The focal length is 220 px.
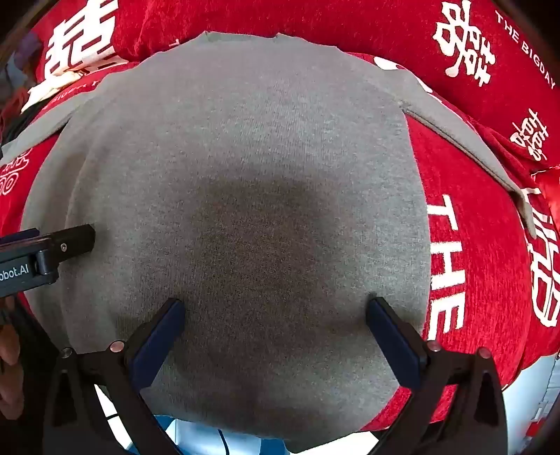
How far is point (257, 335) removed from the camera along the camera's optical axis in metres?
0.10

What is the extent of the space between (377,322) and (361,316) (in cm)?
1.1

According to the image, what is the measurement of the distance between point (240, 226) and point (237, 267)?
0.073 feet

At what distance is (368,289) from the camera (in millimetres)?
107

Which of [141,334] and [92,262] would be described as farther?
[92,262]

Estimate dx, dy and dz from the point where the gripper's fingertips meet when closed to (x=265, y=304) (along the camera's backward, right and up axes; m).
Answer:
(0.025, -0.006, 0.004)

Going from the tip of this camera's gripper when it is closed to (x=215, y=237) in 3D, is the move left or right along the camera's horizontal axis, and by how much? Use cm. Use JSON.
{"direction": "left", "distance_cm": 3.3}

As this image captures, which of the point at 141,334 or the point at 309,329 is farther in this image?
the point at 309,329

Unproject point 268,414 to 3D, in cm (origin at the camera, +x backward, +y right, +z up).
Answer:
(-8.8, -0.3, -9.5)

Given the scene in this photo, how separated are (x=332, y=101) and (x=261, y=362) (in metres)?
0.20

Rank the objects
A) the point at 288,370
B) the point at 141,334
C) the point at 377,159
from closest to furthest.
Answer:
the point at 141,334, the point at 288,370, the point at 377,159

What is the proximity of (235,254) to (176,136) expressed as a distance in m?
0.10

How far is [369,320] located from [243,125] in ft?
0.49

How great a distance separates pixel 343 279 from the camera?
0.355ft

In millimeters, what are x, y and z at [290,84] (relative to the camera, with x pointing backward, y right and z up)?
(-164, 14, 144)

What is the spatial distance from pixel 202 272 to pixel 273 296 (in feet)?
0.13

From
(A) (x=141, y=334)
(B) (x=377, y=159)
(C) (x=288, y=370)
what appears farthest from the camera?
(B) (x=377, y=159)

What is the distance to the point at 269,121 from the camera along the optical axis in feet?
0.46

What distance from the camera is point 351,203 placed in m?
0.12

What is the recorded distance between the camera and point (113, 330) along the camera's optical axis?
93mm

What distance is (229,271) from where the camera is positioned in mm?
108

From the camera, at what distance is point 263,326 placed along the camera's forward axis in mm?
101

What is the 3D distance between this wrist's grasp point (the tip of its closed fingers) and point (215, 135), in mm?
116

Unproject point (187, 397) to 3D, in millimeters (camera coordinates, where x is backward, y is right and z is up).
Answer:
(-88, -49, -88)

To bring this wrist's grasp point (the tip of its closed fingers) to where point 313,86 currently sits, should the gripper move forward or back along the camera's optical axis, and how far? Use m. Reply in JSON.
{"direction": "forward", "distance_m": 0.035}

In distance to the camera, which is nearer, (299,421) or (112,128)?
(299,421)

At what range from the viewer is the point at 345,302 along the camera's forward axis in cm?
10.5
